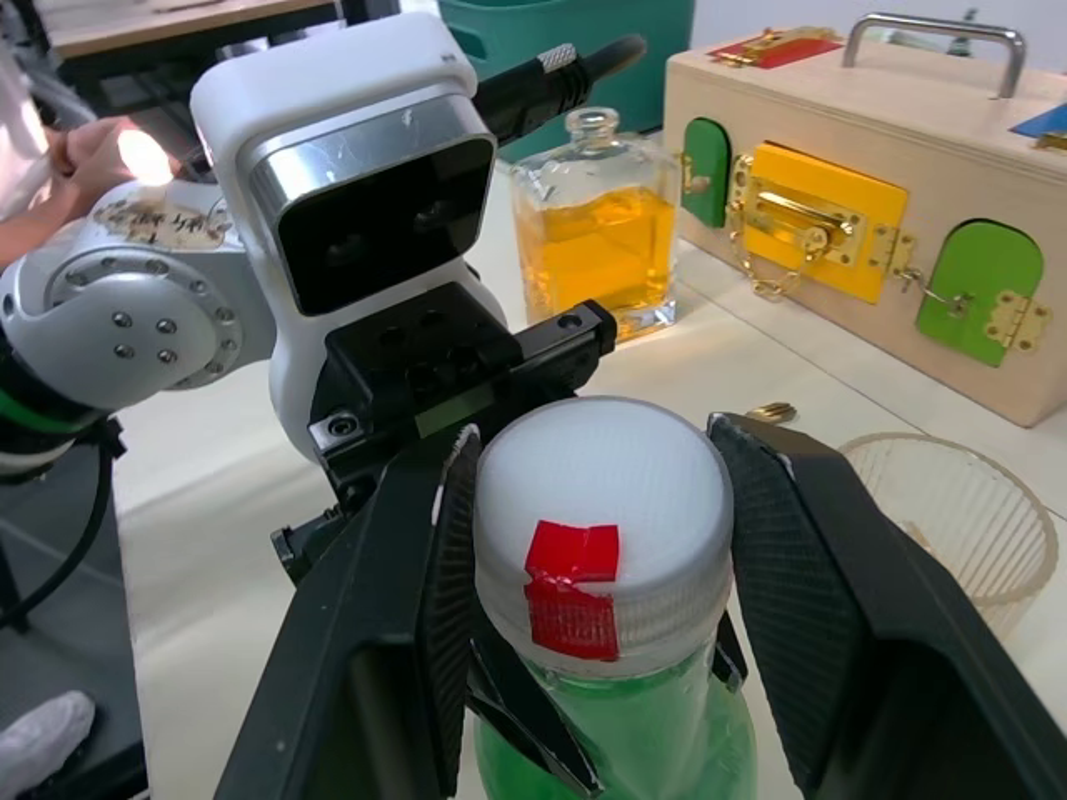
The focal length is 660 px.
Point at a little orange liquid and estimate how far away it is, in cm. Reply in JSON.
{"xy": [602, 250], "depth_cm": 38.4}
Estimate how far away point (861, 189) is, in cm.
36.4
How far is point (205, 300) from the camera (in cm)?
19.4
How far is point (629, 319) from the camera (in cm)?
41.9
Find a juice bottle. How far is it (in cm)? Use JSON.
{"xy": [606, 500], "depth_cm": 8.5}
